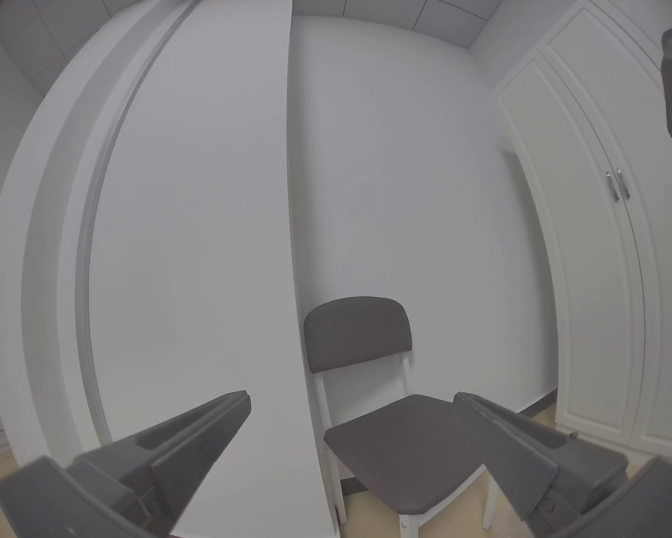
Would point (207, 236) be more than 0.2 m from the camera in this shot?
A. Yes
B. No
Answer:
A.
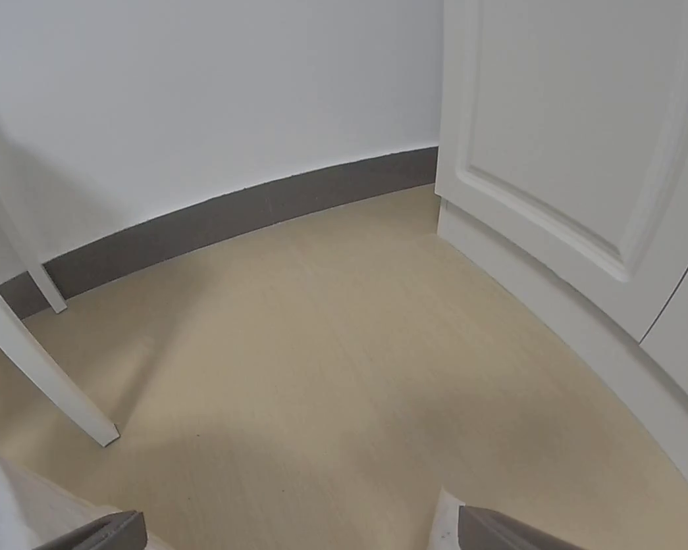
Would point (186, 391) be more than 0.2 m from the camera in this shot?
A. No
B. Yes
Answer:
B.
